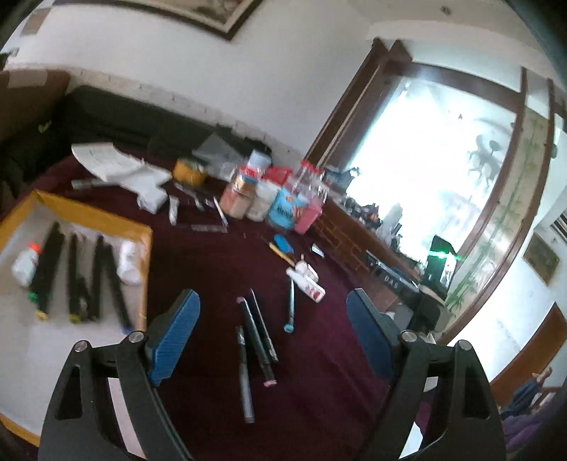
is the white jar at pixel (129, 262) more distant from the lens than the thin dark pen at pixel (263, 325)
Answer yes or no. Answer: No.
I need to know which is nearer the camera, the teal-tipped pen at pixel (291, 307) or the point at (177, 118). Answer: The teal-tipped pen at pixel (291, 307) is closest.
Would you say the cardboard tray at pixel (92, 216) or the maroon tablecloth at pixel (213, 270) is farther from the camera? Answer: the maroon tablecloth
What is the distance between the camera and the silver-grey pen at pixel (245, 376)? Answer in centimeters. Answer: Maybe 23 centimeters.
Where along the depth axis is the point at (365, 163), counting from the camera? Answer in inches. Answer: 62 inches.
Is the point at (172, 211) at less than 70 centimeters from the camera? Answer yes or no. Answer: Yes.
